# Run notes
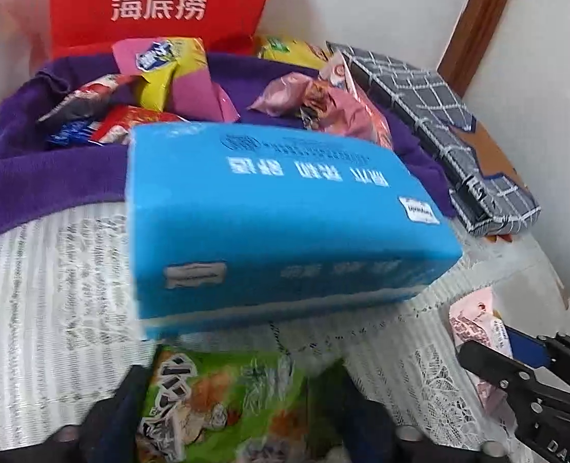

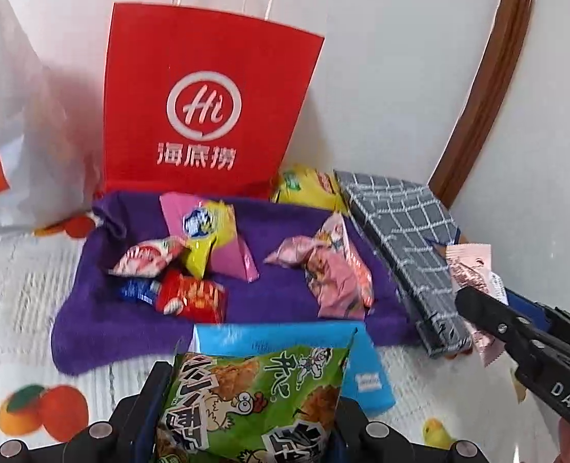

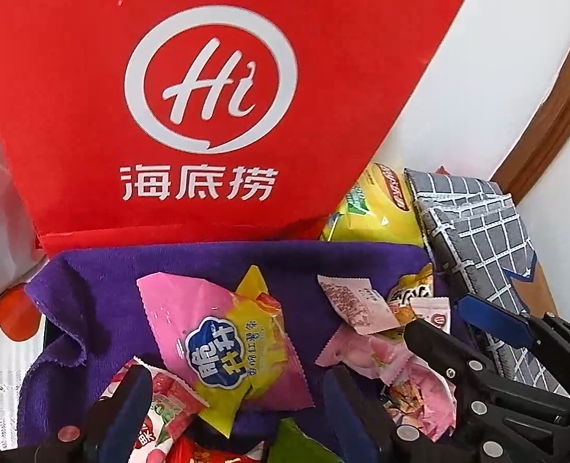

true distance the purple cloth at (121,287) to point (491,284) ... 0.40 metres
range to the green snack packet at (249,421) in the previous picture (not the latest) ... 0.07 metres
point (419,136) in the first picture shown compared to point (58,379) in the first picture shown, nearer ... Point (58,379) in the first picture shown
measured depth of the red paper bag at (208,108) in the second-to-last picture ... 0.34 metres
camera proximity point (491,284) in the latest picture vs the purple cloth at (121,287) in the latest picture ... The purple cloth at (121,287) in the latest picture
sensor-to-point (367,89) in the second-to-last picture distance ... 0.52 metres
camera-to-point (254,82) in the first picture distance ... 0.33 metres
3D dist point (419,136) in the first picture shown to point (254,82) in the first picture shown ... 0.19 metres
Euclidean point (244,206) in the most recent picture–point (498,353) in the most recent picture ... 0.27 metres
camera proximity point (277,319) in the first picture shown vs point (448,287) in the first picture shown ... Point (277,319) in the first picture shown
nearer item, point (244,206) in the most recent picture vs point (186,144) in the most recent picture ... Point (186,144) in the most recent picture
